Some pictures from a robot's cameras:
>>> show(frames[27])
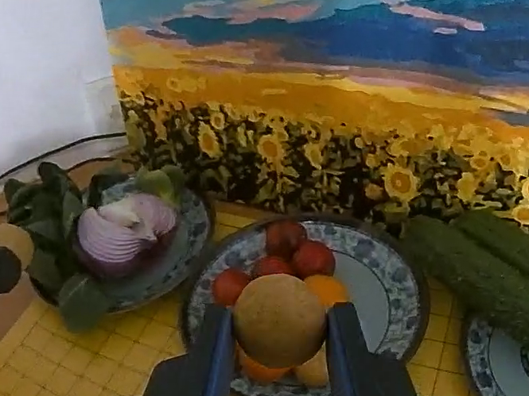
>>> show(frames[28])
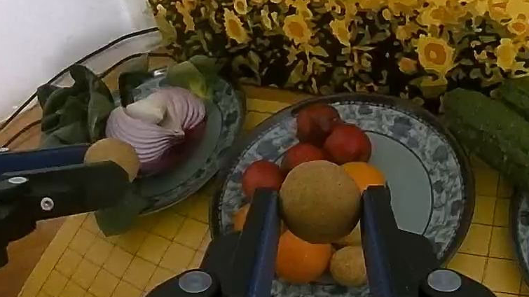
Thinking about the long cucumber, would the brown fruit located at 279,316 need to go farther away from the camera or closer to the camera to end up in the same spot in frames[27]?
Farther.
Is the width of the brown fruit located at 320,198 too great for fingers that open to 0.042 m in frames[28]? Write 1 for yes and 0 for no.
0
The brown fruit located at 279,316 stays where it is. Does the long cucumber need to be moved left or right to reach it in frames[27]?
Left.
